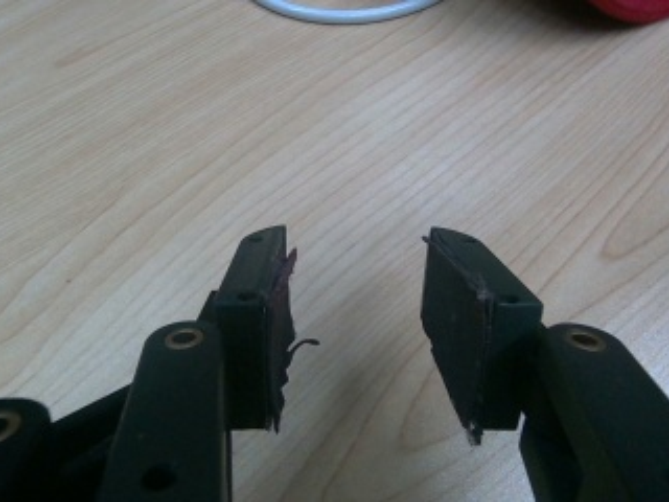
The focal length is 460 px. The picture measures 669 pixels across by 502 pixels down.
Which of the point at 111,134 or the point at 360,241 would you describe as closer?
the point at 360,241

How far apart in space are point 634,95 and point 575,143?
1.41 inches

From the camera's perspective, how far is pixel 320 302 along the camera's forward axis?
150 millimetres

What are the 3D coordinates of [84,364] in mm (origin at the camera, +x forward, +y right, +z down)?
(144, -82, 37)

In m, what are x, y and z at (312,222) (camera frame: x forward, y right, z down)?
(0.164, -0.008, -0.010)

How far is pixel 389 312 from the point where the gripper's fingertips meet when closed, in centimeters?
4.2

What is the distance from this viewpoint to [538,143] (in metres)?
0.174

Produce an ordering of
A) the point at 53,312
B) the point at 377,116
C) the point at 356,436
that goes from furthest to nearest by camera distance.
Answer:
1. the point at 377,116
2. the point at 53,312
3. the point at 356,436

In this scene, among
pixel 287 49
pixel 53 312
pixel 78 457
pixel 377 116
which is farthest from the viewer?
pixel 287 49

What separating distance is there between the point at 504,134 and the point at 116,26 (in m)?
0.192

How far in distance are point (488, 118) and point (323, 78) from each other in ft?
0.231

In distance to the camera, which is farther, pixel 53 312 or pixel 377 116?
pixel 377 116

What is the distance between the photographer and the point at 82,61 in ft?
0.690

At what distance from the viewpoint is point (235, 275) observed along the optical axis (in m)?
0.084

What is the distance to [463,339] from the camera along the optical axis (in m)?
0.085

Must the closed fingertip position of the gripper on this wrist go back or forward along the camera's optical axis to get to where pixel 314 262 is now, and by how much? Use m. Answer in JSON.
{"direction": "forward", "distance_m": 0.045}

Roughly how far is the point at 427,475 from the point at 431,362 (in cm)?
3.1

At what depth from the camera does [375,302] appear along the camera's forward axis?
15.0 cm

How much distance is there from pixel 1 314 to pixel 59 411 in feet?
0.146

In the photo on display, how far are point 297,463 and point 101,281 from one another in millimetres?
92

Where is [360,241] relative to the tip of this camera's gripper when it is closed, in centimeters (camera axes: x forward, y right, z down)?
(4.8, 0.4, -0.5)

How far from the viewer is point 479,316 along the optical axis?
3.04 inches

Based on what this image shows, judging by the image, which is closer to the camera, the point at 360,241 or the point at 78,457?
the point at 78,457

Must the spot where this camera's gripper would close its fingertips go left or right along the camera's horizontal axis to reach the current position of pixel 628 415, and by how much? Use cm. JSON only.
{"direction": "right", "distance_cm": 3.1}

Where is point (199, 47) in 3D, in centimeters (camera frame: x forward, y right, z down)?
(21.0, -6.3, -9.6)

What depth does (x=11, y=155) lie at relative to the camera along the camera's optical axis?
0.611 feet

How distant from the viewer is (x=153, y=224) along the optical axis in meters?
0.167
